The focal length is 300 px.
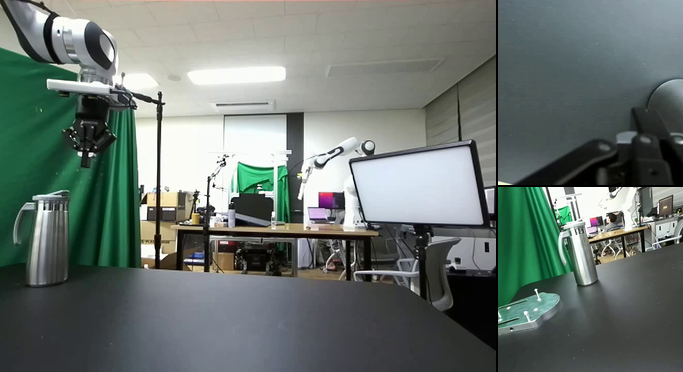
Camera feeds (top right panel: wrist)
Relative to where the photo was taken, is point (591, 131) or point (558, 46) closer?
point (558, 46)

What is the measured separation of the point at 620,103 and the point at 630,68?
0.202ft

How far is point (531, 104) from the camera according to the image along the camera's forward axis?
486 millimetres

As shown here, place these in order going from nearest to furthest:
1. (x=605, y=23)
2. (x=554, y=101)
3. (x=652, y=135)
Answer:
(x=652, y=135)
(x=605, y=23)
(x=554, y=101)

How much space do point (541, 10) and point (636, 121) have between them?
33.7 cm

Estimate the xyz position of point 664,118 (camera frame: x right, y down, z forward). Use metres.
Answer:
(0.104, 0.037, 0.414)

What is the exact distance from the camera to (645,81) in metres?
0.484

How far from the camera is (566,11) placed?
44.7 cm

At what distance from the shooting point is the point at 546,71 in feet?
1.547

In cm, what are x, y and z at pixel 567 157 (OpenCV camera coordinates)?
(-0.9, 2.5, 11.4)

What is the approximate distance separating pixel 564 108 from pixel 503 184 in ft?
3.438

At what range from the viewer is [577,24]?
453 millimetres

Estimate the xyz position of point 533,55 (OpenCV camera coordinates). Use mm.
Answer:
(-89, -58, 463)

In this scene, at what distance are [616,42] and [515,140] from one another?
0.235 metres

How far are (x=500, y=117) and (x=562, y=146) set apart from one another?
0.114 m

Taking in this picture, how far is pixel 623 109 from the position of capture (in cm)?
49.7

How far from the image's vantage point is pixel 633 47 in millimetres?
467

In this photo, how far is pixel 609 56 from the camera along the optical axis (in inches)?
18.48

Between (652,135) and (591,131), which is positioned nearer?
(652,135)

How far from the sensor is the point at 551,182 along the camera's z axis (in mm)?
97

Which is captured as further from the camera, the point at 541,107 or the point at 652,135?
the point at 541,107

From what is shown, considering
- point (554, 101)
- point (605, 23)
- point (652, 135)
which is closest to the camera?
point (652, 135)

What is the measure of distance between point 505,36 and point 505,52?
2.5 centimetres
